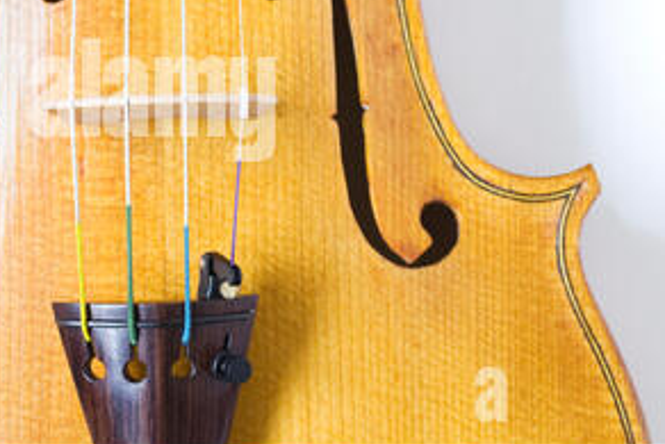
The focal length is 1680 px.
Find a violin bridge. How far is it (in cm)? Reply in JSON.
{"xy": [162, 108], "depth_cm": 32.2}
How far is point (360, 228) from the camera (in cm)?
32.8
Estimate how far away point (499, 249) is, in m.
0.327
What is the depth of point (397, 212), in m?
0.329
